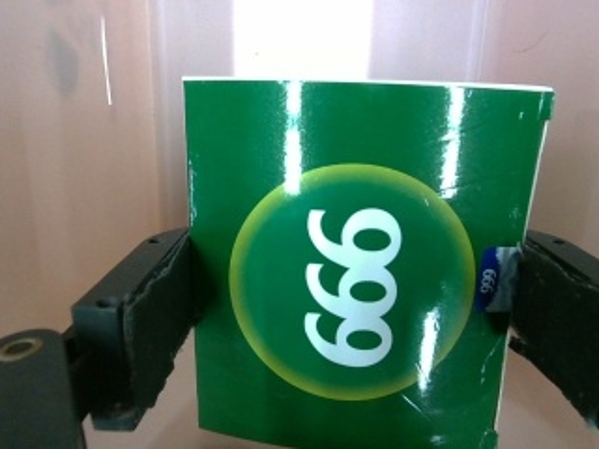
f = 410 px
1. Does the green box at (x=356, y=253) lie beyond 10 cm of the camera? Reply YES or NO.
NO
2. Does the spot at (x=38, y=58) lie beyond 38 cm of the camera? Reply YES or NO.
NO
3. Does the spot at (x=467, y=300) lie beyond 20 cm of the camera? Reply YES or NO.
NO
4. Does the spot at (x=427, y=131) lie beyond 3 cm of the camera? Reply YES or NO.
YES
